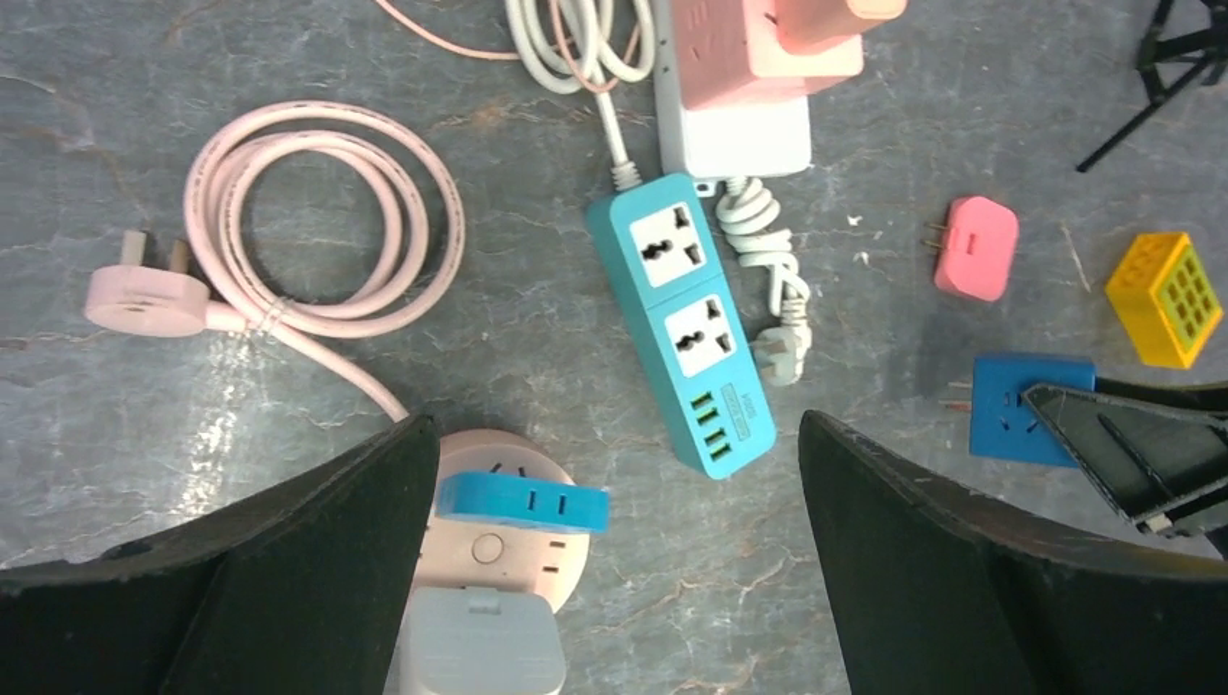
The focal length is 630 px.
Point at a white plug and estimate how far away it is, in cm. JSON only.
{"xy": [151, 303], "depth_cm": 22.0}
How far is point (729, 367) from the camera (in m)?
0.328
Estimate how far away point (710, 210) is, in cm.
34.9
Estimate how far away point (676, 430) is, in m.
0.340
